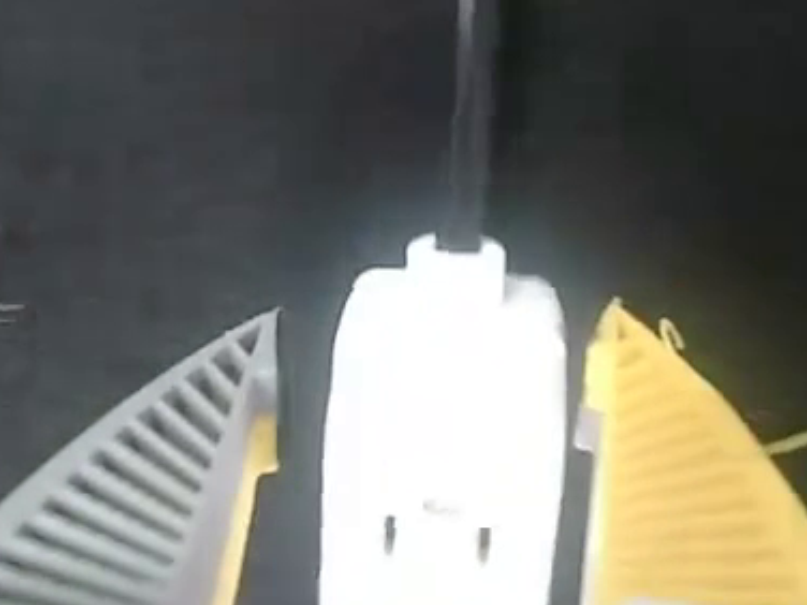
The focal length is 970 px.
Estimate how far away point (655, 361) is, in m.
0.113
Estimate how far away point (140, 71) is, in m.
0.119
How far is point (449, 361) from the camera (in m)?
0.113
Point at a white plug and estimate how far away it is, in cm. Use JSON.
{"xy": [445, 432], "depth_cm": 11.4}
